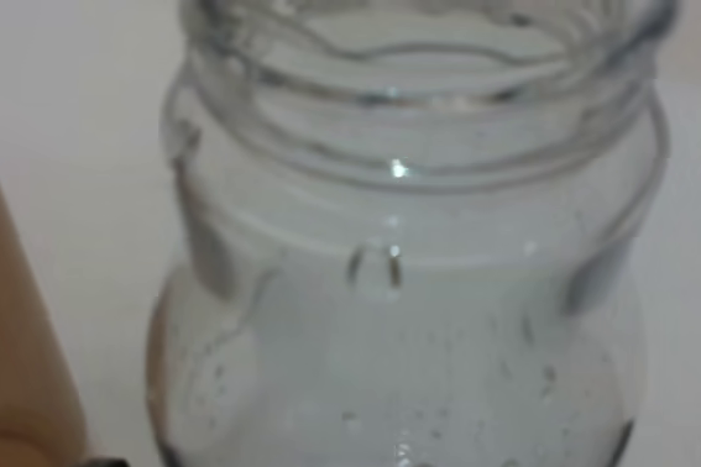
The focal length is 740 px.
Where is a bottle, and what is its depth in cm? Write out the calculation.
Location: (408, 310)
Opposite edges: (160, 296), (636, 296)
Apparent size = 636 − 160 = 476 px
Physical size ≈ 15.7 cm
Depth = focal length × physical size / apparent size = 740 × 15.7 / 476 = 24.4 cm
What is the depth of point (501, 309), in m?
0.243
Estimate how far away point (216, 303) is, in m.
0.241
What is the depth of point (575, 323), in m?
0.240
